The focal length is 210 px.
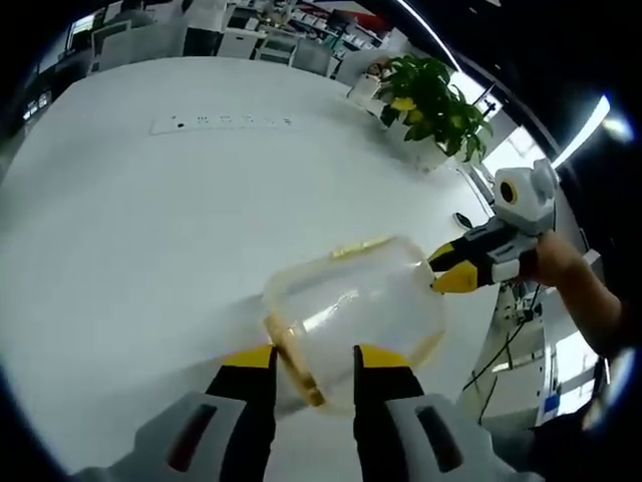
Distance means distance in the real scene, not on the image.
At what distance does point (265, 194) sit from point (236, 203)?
4.2cm

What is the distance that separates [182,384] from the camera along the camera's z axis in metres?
0.119

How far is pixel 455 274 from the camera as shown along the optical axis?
0.577 ft

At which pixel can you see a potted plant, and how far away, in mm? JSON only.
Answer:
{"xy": [431, 105], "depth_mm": 401}

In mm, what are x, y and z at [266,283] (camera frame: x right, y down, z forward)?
(-50, 34, 201)

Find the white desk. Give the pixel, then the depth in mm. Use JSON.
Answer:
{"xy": [150, 221], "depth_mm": 169}

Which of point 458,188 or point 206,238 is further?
point 458,188

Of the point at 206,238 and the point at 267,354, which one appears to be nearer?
the point at 267,354

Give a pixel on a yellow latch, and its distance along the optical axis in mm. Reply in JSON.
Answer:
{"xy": [294, 356], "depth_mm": 104}

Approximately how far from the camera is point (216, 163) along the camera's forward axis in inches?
9.63

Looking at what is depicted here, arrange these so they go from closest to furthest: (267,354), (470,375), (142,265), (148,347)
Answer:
(267,354) < (148,347) < (142,265) < (470,375)

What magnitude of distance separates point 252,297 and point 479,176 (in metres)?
3.921

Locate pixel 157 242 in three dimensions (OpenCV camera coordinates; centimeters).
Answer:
(-15.7, -0.6, 16.5)

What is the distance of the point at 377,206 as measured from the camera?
35.7 cm

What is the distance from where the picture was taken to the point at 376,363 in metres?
0.088

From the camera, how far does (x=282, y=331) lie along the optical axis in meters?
0.110

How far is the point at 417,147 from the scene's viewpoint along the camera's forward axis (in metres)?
0.502

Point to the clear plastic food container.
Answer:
(351, 319)

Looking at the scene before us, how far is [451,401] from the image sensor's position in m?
0.223

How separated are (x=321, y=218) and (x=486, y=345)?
106.73 inches

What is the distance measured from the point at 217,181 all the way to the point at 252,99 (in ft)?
0.952
